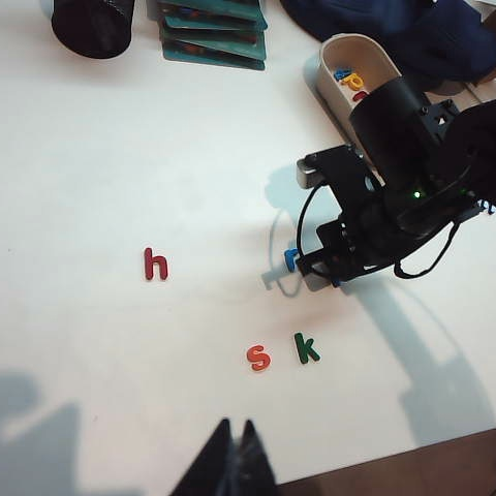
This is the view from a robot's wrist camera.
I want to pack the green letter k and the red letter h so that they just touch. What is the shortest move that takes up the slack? about 14 centimetres
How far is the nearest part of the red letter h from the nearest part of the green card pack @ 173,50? about 25 centimetres
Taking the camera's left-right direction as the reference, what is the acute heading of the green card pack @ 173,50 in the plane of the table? about 5°
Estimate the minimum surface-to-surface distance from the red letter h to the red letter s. about 11 centimetres
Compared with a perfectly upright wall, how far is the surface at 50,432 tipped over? about 90°
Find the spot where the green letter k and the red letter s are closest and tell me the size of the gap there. about 3 centimetres
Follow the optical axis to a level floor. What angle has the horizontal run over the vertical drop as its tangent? about 28°
